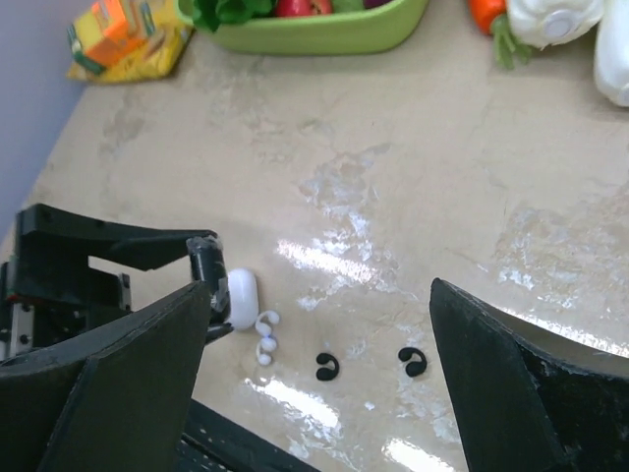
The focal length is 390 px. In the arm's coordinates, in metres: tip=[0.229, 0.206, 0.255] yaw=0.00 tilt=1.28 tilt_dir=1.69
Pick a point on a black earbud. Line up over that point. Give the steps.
Black earbud: at (416, 368)
Spot straight below the gripper: (411, 351)
Gap right in the picture ≈ 0.004 m
Gap up in the picture ≈ -0.015 m
Picture right, in the arm's axes = (cos(yaw), sin(yaw)) = (cos(0.00), sin(0.00)) = (1.000, 0.000)
Picture up, in the arm's axes = (-sin(yaw), cos(yaw)) = (0.000, 1.000)
Move = gap right × picture right + gap up × picture up = 0.004 × (1.000, 0.000) + (-0.015) × (0.000, 1.000) = (0.004, -0.015) m
Target = tip + move = (0.229, 0.206) + (0.004, -0.015) = (0.233, 0.191) m
Length of the move = √(0.004² + (-0.015)²) = 0.016 m
Lined up before moving (within 0.02 m)? 0.016 < 0.02, so yes
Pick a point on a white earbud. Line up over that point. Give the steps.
White earbud: at (262, 328)
Spot straight below the gripper: (411, 351)
Gap right in the picture ≈ -0.149 m
Gap up in the picture ≈ 0.027 m
Picture right, in the arm's axes = (cos(yaw), sin(yaw)) = (cos(0.00), sin(0.00)) = (1.000, 0.000)
Picture up, in the arm's axes = (-sin(yaw), cos(yaw)) = (0.000, 1.000)
Move = gap right × picture right + gap up × picture up = -0.149 × (1.000, 0.000) + 0.027 × (0.000, 1.000) = (-0.149, 0.027) m
Target = tip + move = (0.229, 0.206) + (-0.149, 0.027) = (0.080, 0.233) m
Length of the move = √((-0.149)² + 0.027²) = 0.151 m
Lined up before moving (within 0.02 m)? 0.151 ≥ 0.02, so no
